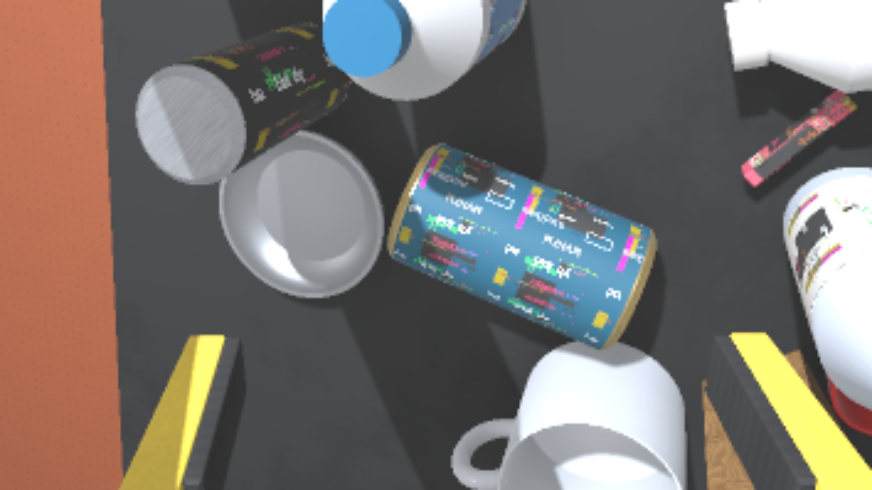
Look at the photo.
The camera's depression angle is 63 degrees.
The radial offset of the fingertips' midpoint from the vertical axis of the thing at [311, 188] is 20.0 centimetres.
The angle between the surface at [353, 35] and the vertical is 90 degrees.
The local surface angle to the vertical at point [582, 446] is 90 degrees.
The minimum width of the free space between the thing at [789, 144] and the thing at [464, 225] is 4.9 centimetres.
